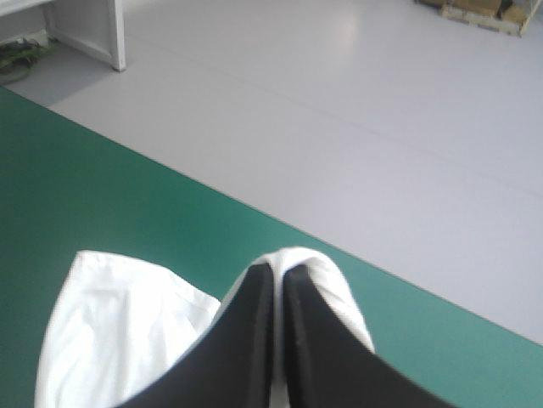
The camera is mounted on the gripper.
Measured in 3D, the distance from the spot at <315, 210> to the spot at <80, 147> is four hundred sixty-six millimetres.
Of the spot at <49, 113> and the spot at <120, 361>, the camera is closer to the spot at <120, 361>.
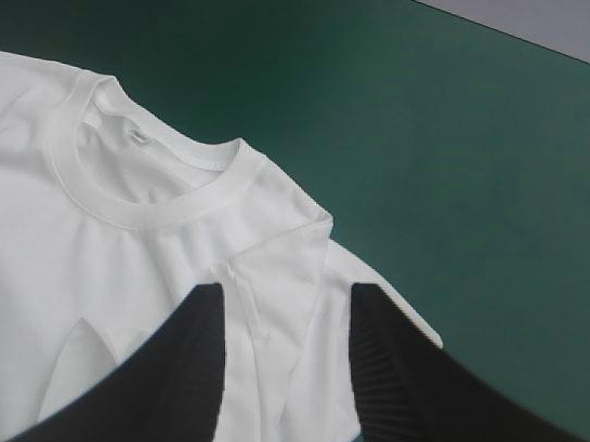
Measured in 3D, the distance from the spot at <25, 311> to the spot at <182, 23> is three hundred thirteen millimetres.
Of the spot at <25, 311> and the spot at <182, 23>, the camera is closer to the spot at <25, 311>.
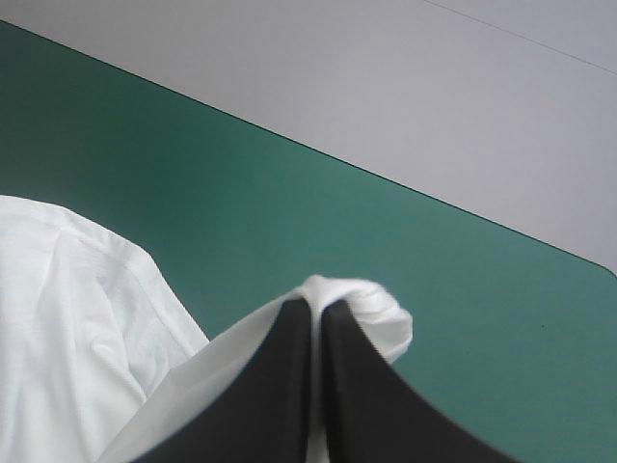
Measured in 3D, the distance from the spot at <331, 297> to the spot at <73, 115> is five hundred twenty-three millimetres.
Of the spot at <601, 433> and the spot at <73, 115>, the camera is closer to the spot at <601, 433>.
